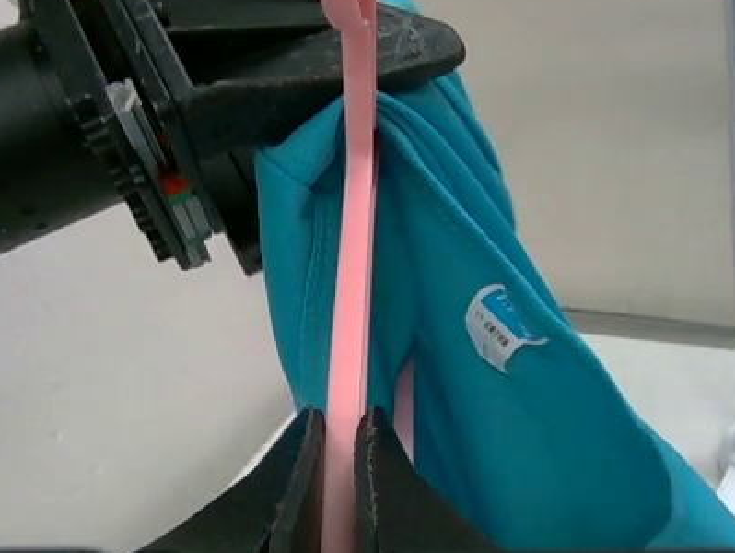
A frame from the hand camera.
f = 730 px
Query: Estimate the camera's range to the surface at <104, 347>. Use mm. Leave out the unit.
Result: 745
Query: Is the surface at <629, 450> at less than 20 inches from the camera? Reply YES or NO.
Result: YES
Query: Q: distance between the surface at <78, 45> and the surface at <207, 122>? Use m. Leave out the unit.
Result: 0.039
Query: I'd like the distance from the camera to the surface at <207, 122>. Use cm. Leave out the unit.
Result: 18.2
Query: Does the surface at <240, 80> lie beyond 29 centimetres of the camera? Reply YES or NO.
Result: NO
